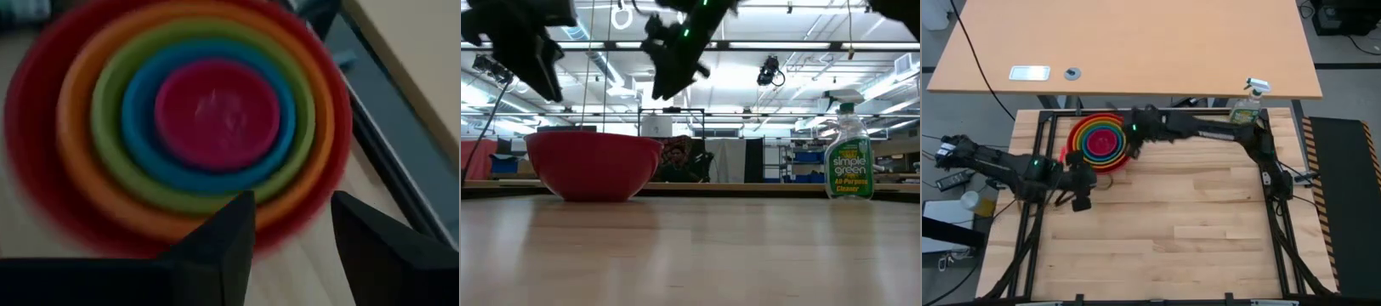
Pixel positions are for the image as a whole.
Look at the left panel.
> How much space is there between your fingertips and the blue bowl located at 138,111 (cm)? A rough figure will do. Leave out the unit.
19
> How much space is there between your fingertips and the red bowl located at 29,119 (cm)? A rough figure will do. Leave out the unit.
21
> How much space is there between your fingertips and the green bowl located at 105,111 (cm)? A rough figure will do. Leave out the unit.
19
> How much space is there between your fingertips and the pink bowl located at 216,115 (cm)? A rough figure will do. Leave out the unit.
18
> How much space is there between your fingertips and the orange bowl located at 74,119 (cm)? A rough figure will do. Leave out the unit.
19
